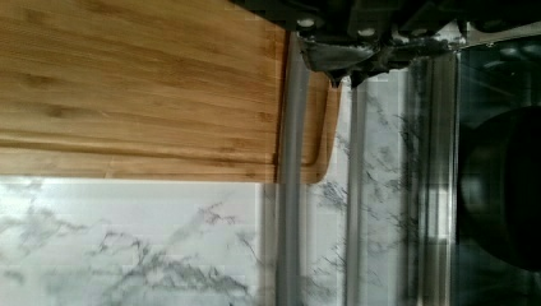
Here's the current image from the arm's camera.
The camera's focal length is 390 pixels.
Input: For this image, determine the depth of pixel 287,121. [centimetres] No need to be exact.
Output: 30
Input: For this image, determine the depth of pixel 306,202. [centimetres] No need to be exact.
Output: 35
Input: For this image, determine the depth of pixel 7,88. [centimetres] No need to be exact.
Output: 21
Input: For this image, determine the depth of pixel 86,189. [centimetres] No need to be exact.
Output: 25
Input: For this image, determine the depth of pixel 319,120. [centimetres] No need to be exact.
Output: 34
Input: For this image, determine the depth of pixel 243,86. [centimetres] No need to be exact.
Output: 29
